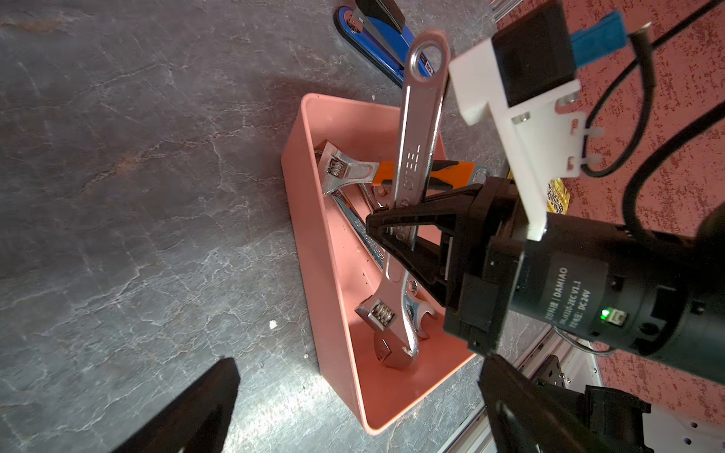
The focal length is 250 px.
Input: How far left or right, up or down, and forward or back must the fingertips move to reach the salmon-pink storage box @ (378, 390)?
Output: 1.6 centimeters to the right, 12.3 centimeters down and 6.8 centimeters forward
Input: Is the longest wrench @ (383, 312) located at the right of the gripper, in this picture? True or false?
Output: True
Input: What is the depth value of the longest wrench @ (383, 312)?
Output: 22.2 centimeters
